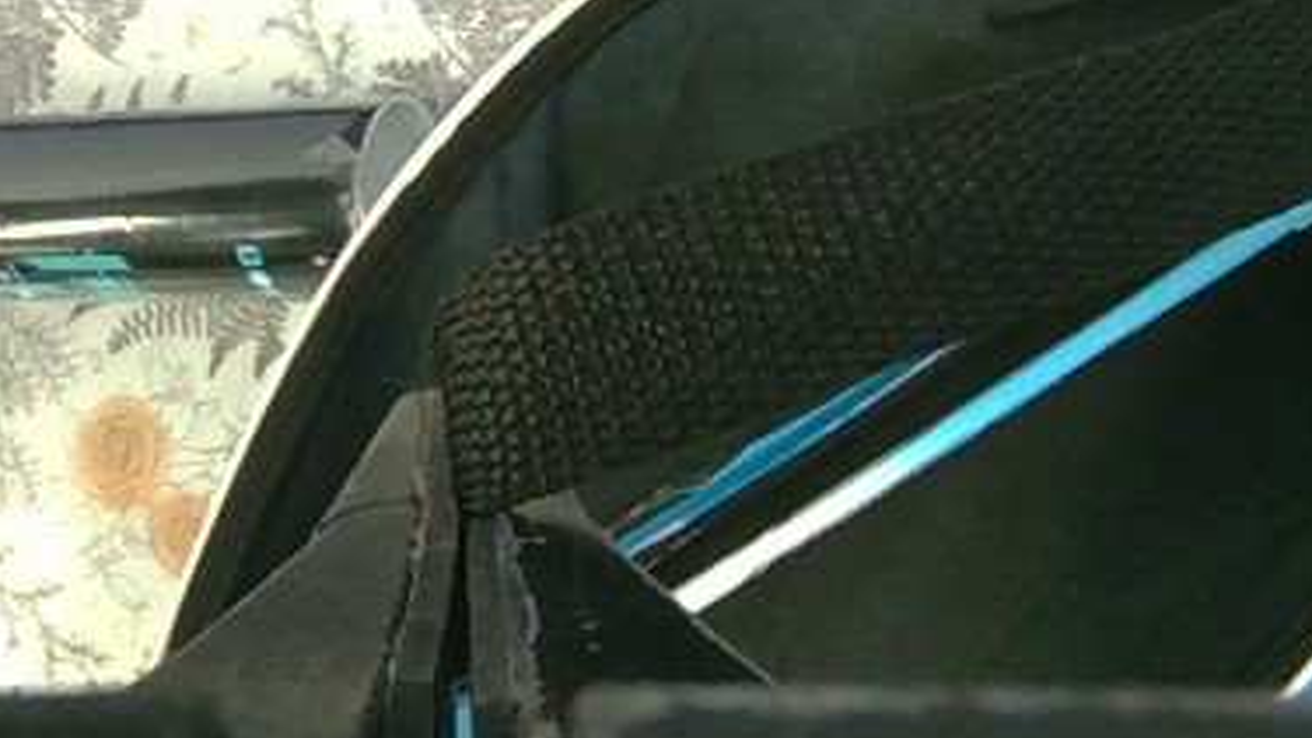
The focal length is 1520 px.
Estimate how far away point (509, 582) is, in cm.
9.4
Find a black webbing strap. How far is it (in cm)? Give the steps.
Pixel: (715, 299)
Edges: (1171, 33), (1244, 226)
Size in the image = √((1244 - 1171)² + (226 - 33)²) = 206 px
Actual size ≈ 1.8 cm
Distance from the camera = focal length · actual size / size in the image = 1520 · 1.8 / 206 = 13.3 cm
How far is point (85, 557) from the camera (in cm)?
54.0
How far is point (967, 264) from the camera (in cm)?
12.4
